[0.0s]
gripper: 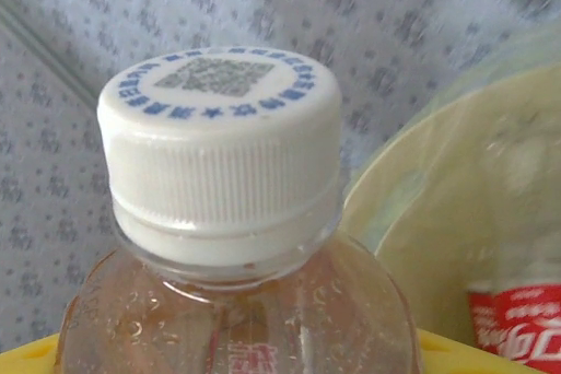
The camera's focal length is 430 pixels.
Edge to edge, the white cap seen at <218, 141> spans 3.8 cm.
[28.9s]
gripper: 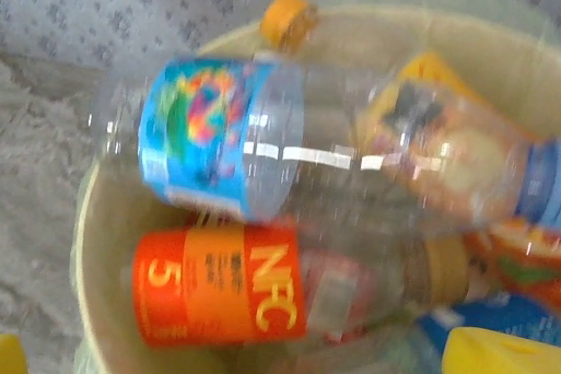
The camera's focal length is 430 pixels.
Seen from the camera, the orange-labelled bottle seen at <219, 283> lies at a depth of 18.7 cm.
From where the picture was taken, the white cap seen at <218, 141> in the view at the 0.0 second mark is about 6.0 cm away.
